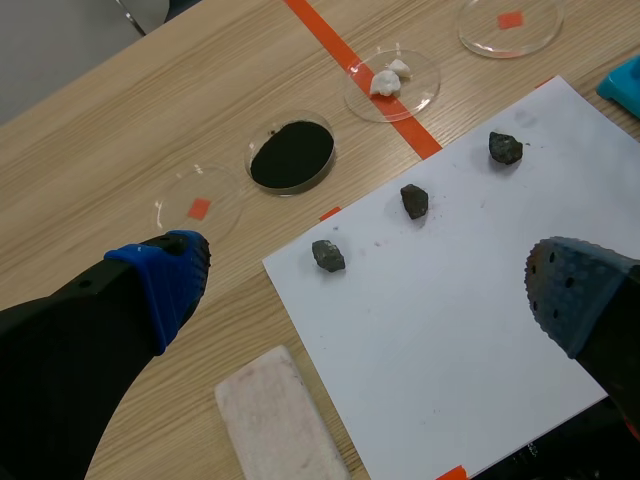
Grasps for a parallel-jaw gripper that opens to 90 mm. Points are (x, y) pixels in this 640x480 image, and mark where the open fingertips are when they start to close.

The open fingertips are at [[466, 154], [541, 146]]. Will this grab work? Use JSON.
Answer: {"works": true}

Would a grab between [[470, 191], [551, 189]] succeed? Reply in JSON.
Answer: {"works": false, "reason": "misses"}

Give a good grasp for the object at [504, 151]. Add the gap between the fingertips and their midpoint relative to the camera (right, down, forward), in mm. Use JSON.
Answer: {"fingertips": [[497, 126], [507, 182]], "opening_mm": 55, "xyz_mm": [144, -76, 317]}

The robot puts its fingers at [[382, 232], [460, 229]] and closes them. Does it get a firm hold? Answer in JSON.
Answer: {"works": false, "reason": "misses"}

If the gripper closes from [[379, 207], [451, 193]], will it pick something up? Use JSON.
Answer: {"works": true}

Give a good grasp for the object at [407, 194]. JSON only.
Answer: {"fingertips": [[391, 209], [441, 198]]}

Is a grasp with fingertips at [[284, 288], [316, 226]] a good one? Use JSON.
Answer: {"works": false, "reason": "slips"}

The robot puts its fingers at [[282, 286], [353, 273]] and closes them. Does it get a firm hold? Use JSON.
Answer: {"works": false, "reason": "slips"}

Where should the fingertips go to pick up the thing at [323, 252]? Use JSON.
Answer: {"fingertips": [[308, 272], [351, 244]]}

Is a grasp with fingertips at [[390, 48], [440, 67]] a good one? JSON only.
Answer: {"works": false, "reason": "misses"}

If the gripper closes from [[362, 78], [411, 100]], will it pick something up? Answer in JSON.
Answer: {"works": true}

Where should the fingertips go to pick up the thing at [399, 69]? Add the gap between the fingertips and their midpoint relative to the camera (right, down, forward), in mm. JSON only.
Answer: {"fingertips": [[361, 72], [423, 92]], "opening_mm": 69, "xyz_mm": [65, -158, 375]}

